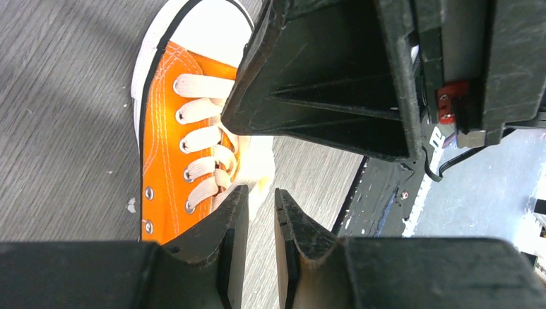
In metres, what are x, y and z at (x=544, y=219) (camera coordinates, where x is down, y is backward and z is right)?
(0.134, -0.640, 0.562)

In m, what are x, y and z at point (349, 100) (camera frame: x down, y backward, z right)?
(-0.017, -0.094, 0.023)

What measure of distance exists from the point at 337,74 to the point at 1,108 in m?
0.18

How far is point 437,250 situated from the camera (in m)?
0.03

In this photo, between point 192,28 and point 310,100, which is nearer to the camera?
point 310,100

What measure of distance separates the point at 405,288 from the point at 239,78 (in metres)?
0.09

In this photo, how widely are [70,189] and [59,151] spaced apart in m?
0.03

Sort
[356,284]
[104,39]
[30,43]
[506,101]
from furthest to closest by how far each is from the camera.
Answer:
[104,39]
[30,43]
[506,101]
[356,284]

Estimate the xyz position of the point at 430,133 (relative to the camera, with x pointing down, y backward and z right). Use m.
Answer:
(-0.026, -0.396, 0.202)

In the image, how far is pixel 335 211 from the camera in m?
0.32

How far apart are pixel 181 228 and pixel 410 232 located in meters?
0.33

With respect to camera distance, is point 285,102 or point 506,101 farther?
point 285,102

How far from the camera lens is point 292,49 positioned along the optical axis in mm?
86

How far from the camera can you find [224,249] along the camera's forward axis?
2.98 inches

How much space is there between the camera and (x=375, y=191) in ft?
1.15

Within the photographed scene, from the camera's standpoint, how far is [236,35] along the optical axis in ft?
0.62

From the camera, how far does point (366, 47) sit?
8.2 centimetres

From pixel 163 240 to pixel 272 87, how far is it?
0.12 m

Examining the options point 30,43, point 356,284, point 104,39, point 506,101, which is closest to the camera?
point 356,284

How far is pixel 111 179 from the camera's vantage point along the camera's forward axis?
0.20 m

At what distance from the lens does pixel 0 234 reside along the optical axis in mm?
169

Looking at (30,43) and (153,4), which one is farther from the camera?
(153,4)

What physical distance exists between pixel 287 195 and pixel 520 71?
86 millimetres
